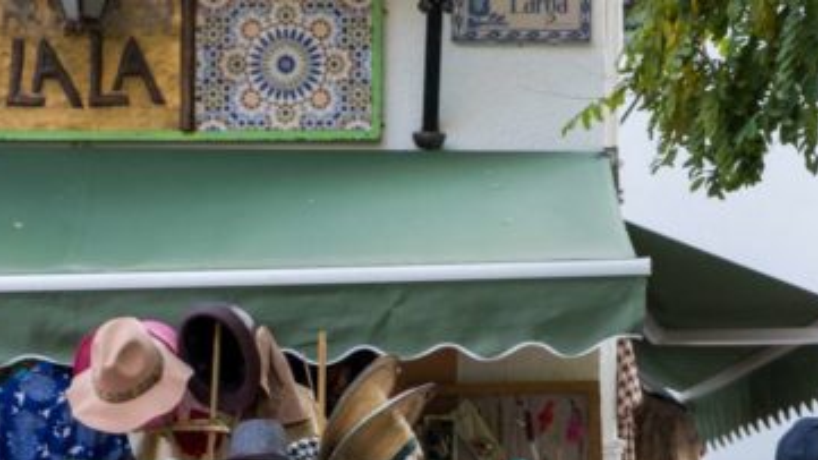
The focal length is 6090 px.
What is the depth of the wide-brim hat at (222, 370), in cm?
1764.1
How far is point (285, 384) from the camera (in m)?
17.812
